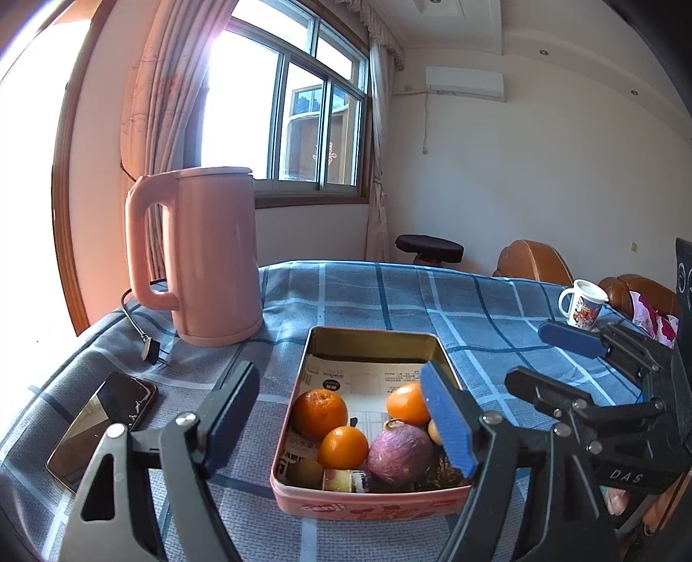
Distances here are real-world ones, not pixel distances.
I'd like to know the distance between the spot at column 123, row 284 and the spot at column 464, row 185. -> Close to 266.0cm.
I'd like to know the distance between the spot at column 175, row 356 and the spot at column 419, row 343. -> Close to 30.2cm.
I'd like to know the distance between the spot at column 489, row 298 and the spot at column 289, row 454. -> Close to 46.5cm.
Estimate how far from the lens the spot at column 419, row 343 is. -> It's roughly 30.2cm from the lens.
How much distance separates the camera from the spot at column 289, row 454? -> Looks like 17.9cm.
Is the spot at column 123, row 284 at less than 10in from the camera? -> no
